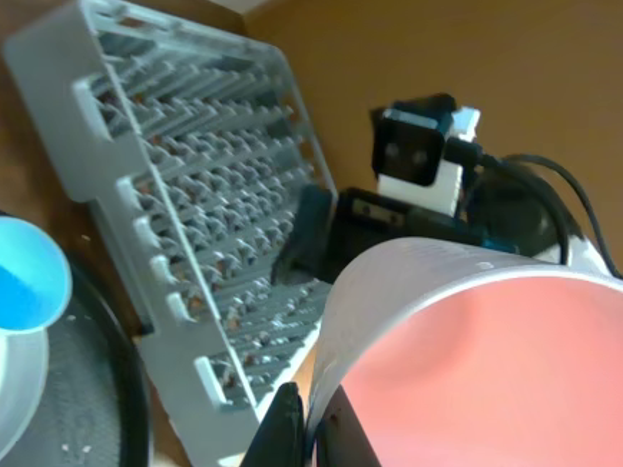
Q1. Is the separation between the spot at pixel (437,340) and the camera under 7 cm? True or false?
A1. False

Q2. So how far away from us is the spot at pixel (239,90) in this picture in cm?
A2. 73.1 cm

Q3. Give me the depth of the spot at pixel (460,318). Report lengths in cm.
A3. 14.5 cm

Q4. Say which is more distant from the camera: the spot at pixel (6,108) or the spot at pixel (592,109).
A4. The spot at pixel (592,109)

Q5. The spot at pixel (592,109) is how far from the spot at pixel (151,277) in cm?
A5. 76.9 cm

Q6. Which is farther out, the spot at pixel (151,277) or the spot at pixel (257,109)?
A6. The spot at pixel (257,109)

Q7. How much is the distance from the spot at pixel (6,108) to the spot at pixel (460,318) in cm?
A7. 46.0 cm

Q8. What's the distance between the spot at pixel (257,109) and the spot at pixel (437,340) in cm?
A8. 67.3 cm

